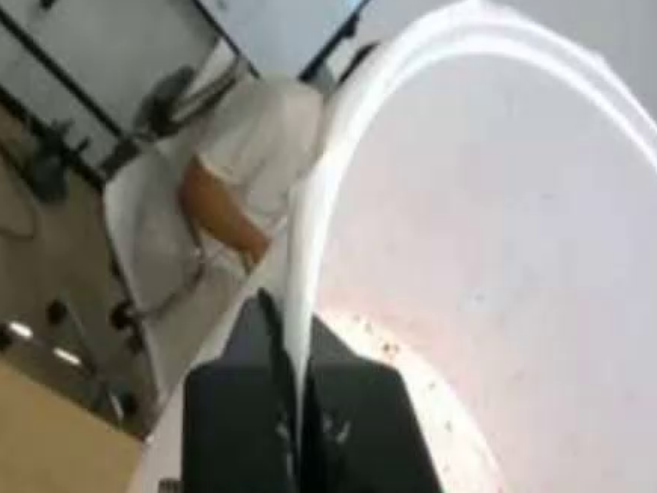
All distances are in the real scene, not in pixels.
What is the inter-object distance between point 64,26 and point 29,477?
274.6cm

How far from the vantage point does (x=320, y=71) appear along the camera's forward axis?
11.649 feet

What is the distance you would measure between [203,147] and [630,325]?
6.367 feet

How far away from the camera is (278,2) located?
11.252 ft

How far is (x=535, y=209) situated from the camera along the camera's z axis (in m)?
0.232

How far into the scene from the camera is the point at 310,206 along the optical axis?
13.7 cm

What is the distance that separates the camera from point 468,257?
236mm

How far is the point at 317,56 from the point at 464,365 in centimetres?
343.3

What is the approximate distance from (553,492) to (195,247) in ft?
6.131

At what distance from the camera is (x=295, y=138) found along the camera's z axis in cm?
220.9

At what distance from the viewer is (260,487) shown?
101mm

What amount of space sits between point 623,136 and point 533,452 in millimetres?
81

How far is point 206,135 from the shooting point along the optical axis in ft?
7.105

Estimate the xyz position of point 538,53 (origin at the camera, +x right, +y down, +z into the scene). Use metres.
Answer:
(0.053, -0.036, 0.205)

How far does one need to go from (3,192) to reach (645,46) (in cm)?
306.7

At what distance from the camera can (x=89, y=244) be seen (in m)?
3.230

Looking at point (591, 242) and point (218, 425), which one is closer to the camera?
point (218, 425)

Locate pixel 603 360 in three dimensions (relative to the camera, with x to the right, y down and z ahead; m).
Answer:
(0.086, 0.028, 0.249)

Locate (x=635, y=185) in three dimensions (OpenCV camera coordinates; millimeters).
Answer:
(86, -12, 230)
